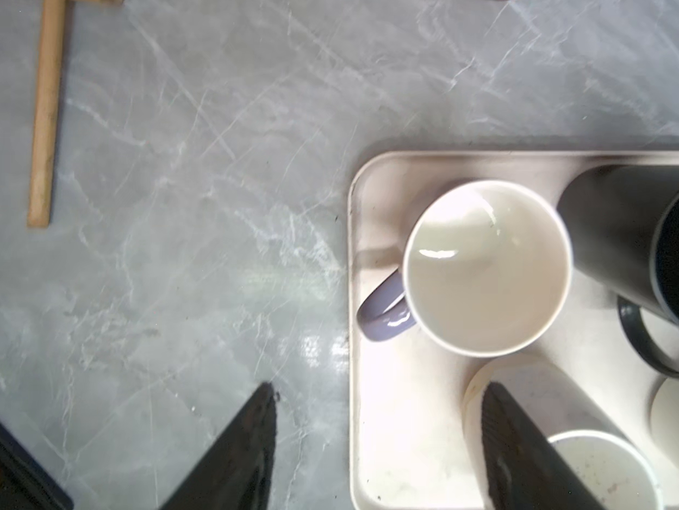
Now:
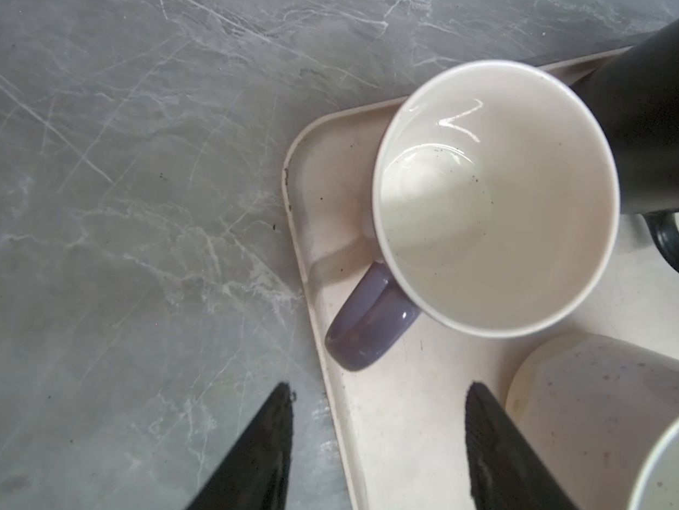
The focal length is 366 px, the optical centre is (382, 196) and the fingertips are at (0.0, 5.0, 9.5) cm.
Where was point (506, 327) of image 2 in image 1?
[468, 348]
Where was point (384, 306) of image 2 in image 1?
[399, 306]
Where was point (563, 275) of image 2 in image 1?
[521, 323]
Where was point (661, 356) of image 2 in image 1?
[580, 393]
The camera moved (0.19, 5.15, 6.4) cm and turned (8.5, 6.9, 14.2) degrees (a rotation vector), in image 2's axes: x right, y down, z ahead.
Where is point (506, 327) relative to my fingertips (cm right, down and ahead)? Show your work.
Same point in image 1: (468, 348)
Lens distortion: small, but non-square pixels can throw off triangulation
Depth by eye ~ 12.1 cm
Right of the camera ~ 4.1 cm
Down from the camera ~ 4.0 cm
From the fingertips = (right, down, depth) - fingertips = (4.1, 4.0, 12.1) - (0.0, 5.0, 9.5) = (4.1, -1.0, 2.6) cm
Between the fingers? no
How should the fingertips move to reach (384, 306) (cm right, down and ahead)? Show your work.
Same point in image 1: (399, 306)
Lens distortion: small, but non-square pixels can throw off triangulation
Depth by eye ~ 12.4 cm
Right of the camera ~ 0.0 cm
Down from the camera ~ 3.5 cm
From the fingertips = (right, down, depth) - fingertips = (0.0, 3.5, 12.4) - (0.0, 5.0, 9.5) = (0.0, -1.5, 2.9) cm
Between the fingers? no
